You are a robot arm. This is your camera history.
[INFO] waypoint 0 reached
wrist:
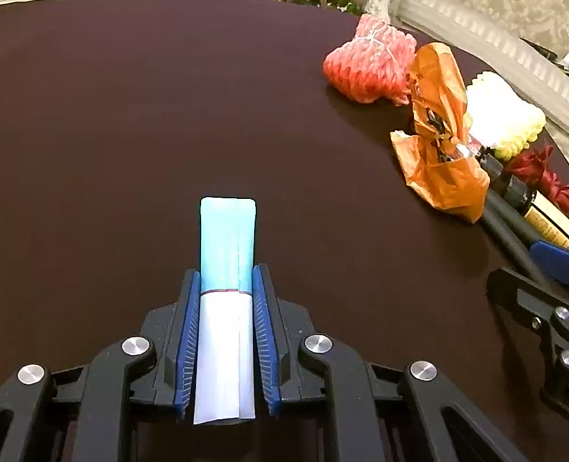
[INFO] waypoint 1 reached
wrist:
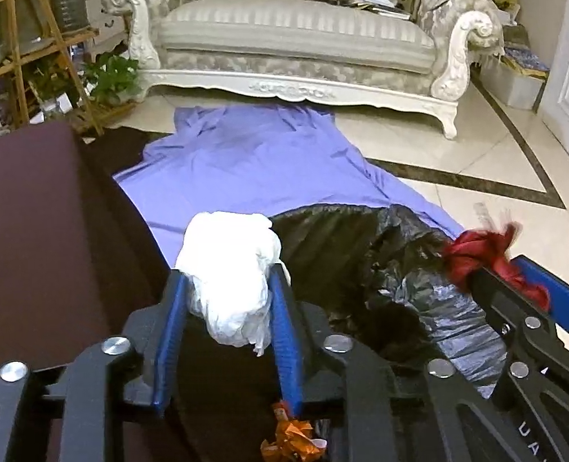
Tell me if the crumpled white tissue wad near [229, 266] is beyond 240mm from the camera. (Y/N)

N

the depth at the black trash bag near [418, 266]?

311mm

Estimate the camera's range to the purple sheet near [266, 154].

1298mm

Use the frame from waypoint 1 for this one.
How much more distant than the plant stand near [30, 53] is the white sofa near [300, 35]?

366mm

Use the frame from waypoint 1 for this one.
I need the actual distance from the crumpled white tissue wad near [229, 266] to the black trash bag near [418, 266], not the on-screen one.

250mm

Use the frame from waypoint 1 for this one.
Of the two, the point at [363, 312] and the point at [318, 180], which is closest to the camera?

the point at [363, 312]

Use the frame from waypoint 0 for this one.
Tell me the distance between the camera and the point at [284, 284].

136mm

